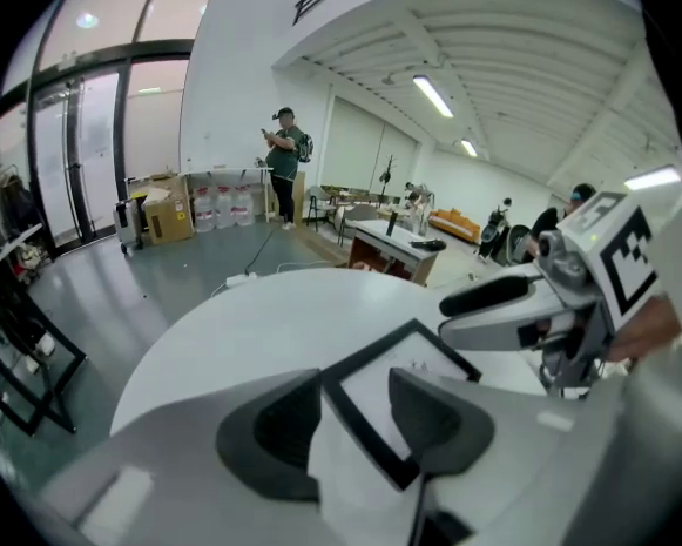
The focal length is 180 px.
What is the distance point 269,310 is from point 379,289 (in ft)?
0.613

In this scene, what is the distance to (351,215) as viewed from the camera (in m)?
2.304

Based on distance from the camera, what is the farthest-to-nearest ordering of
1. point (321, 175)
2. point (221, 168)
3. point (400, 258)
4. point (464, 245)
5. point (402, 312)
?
1. point (464, 245)
2. point (321, 175)
3. point (221, 168)
4. point (400, 258)
5. point (402, 312)

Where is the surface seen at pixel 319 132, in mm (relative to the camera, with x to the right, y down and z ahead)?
(-427, -2632, 2822)

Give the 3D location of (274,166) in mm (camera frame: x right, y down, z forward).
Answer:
(-910, -1436, 2125)

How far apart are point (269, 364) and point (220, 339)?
6.4 centimetres

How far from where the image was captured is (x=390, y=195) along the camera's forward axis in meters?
5.067

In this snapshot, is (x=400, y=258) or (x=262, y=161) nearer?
(x=400, y=258)

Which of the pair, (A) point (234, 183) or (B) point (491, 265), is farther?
(B) point (491, 265)

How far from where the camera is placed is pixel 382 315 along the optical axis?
0.261m

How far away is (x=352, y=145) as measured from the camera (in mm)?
3459

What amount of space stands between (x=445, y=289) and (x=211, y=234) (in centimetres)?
323.1

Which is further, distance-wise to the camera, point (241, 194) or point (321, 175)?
point (321, 175)

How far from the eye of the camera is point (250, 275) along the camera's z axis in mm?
1324

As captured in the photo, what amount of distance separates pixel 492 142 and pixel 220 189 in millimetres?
5493

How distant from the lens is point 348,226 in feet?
8.185

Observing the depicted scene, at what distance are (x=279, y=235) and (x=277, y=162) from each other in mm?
1001

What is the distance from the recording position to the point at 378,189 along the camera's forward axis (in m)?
4.666

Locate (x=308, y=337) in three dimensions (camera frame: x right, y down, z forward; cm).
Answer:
(-4.0, 7.8, 20.4)

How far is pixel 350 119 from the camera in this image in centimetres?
305.4

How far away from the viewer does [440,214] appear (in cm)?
523.8

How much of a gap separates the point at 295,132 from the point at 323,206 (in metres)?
1.445

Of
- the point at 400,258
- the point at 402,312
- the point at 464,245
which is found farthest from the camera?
the point at 464,245
